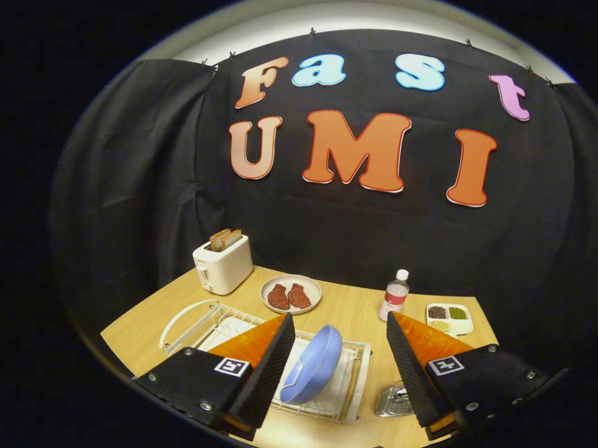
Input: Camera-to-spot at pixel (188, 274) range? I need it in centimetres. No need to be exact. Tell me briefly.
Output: Somewhere near 71 centimeters.
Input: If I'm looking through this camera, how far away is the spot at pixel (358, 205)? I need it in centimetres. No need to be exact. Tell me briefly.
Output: 66 centimeters or so.
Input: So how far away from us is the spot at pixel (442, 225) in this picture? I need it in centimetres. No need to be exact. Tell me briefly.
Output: Depth: 54 centimeters.
